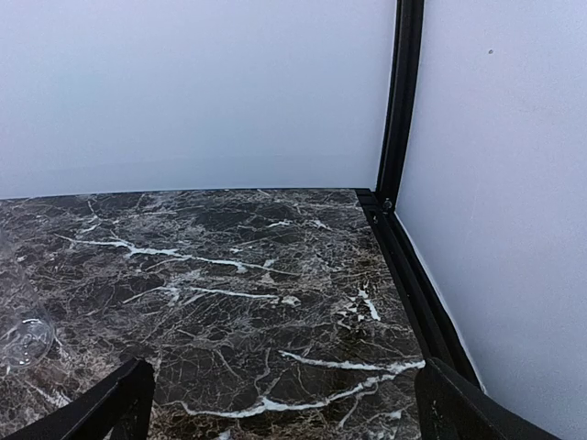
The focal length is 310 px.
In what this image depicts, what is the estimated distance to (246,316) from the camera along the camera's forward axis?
26.2cm

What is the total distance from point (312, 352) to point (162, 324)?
130mm

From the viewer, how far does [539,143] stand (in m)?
0.184

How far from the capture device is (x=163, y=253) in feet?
1.086

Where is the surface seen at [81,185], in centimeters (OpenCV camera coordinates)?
(-35.7, -6.1, 46.9)

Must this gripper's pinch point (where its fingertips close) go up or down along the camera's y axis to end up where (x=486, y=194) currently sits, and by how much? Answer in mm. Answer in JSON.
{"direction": "up", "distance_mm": 77}

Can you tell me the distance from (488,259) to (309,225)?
21.0cm

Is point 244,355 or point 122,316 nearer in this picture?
point 244,355

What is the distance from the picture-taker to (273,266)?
318 millimetres

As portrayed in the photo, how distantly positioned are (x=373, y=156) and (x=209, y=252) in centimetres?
29.9

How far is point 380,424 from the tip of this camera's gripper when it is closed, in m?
0.138

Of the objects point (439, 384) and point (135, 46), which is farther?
point (135, 46)

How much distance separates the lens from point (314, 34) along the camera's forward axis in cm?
37.6

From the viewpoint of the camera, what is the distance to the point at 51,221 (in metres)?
0.379

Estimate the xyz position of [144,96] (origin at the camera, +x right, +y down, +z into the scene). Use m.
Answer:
(-0.207, -0.182, 0.406)

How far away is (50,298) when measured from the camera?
259mm

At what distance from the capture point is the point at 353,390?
202mm

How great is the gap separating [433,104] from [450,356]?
30.0cm

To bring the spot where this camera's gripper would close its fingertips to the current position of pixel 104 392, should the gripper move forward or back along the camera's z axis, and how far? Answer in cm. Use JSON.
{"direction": "back", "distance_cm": 2.8}

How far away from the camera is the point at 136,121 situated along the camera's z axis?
0.424 m

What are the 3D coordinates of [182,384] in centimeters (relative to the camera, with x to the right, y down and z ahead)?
(-7.6, 12.1, 20.3)

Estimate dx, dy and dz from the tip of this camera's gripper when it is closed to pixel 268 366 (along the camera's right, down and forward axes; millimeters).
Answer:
(-13, 58, 127)

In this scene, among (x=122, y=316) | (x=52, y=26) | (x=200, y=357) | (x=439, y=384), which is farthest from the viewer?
(x=52, y=26)

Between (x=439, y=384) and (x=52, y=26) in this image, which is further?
(x=52, y=26)

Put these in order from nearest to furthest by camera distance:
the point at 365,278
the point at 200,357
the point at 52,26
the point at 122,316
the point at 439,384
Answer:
the point at 439,384
the point at 200,357
the point at 122,316
the point at 365,278
the point at 52,26

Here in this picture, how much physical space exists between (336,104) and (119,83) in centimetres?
32.4

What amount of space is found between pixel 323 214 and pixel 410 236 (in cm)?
14.2
